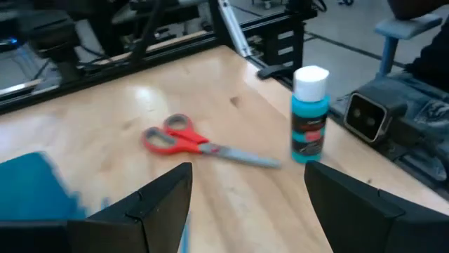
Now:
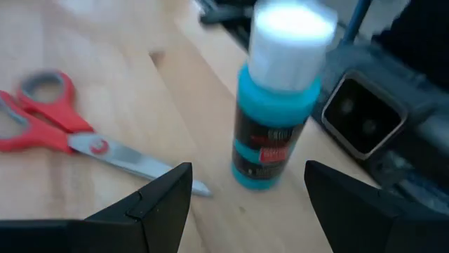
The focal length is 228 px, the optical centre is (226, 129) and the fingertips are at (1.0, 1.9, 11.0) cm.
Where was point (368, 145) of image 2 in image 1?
[373, 133]
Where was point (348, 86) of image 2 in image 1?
[354, 101]
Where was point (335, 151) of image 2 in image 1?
[356, 141]
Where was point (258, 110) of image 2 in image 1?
[301, 111]
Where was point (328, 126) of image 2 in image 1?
[349, 127]
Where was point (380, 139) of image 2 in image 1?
[378, 128]
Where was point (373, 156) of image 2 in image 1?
[378, 139]
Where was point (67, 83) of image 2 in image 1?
[188, 119]
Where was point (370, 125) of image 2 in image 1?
[372, 121]
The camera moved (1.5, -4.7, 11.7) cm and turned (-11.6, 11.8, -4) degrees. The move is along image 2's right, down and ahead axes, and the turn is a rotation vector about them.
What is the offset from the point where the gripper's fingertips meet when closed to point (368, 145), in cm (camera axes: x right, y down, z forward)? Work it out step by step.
In image 1: (373, 133)
Lens distortion: small
With the camera's turn undone = (373, 133) rotated by (11.6, -11.8, 4) degrees = (316, 96)
Shift in x = 316 - 368 = -52 px
Pixels from centre = 316 - 226 = 90 px
Depth = (focal length * move right - pixels from centre * move ahead) / shift = (228 * 1.5 - 90 * 11.7) / (-52) = (342 - 1053) / (-52) = -711 / (-52) = 13.7 cm
Right of the camera = (x - centre x) * depth / focal length = (368 - 226) * 13.7 / 228 = 8.5 cm
Down from the camera = (y - centre y) * depth / focal length = (145 - 129) * 13.7 / 228 = 1.0 cm
Offset = (right, down, depth) - fingertips = (8.5, 1.0, 13.7) - (1.0, 1.9, 11.0) = (7.5, -0.9, 2.7) cm
Is that point where the fingertips would close? no
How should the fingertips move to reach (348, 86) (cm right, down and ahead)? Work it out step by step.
In image 1: (354, 101)
Lens distortion: small
With the camera's turn undone = (354, 101) rotated by (11.6, -11.8, 4) degrees = (305, 64)
Shift in x = 305 - 348 = -43 px
Pixels from centre = 305 - 226 = 79 px
Depth = (focal length * move right - pixels from centre * move ahead) / shift = (228 * 1.5 - 79 * 11.7) / (-43) = (342 - 924.3) / (-43) = -582.3 / (-43) = 13.5 cm
Right of the camera = (x - centre x) * depth / focal length = (348 - 226) * 13.5 / 228 = 7.2 cm
Down from the camera = (y - centre y) * depth / focal length = (86 - 129) * 13.5 / 228 = -2.5 cm
Offset = (right, down, depth) - fingertips = (7.2, -2.5, 13.5) - (1.0, 1.9, 11.0) = (6.2, -4.4, 2.5) cm
Is that point where the fingertips would close? no
